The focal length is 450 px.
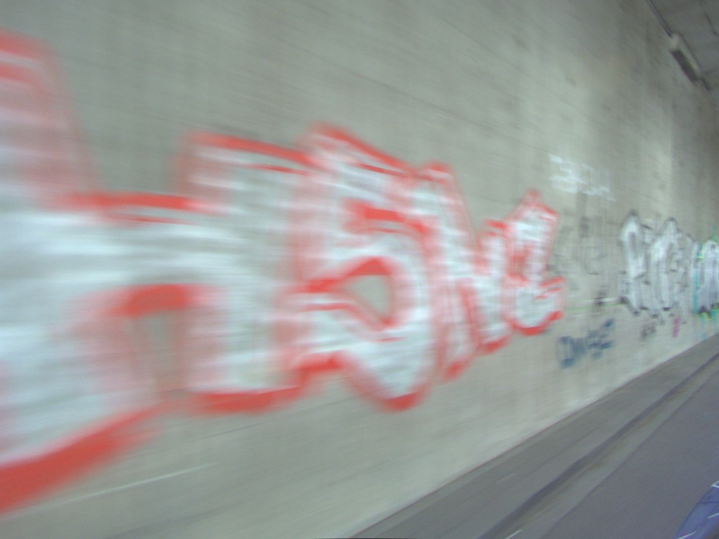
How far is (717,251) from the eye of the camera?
376 inches

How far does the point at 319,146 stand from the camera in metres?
2.15

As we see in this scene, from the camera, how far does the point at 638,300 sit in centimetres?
571

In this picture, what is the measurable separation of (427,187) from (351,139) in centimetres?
66

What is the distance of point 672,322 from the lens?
6.97 metres

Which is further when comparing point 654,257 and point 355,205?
point 654,257

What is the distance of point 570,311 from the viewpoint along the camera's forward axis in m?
4.25

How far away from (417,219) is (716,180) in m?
10.2

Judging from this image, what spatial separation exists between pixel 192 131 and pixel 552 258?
3296 mm

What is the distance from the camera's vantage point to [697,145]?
8.08 metres

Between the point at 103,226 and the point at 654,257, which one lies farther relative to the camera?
the point at 654,257

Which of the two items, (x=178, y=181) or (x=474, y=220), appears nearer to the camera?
(x=178, y=181)

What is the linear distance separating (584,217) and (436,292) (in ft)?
8.20

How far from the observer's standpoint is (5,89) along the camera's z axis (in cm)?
135

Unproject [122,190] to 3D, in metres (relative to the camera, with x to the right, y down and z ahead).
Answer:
(-0.82, -0.26, 1.56)

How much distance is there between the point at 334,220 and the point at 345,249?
16cm

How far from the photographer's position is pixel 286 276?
6.68ft

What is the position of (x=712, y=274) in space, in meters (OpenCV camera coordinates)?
(7.40, 0.10, 9.22)

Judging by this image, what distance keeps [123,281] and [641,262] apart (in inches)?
233

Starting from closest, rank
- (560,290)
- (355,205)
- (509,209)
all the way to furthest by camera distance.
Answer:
(355,205) → (509,209) → (560,290)

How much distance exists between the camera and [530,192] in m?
3.66

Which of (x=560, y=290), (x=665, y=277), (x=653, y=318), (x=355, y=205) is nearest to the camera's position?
(x=355, y=205)

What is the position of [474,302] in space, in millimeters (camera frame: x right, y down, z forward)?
(801, 223, 3092)
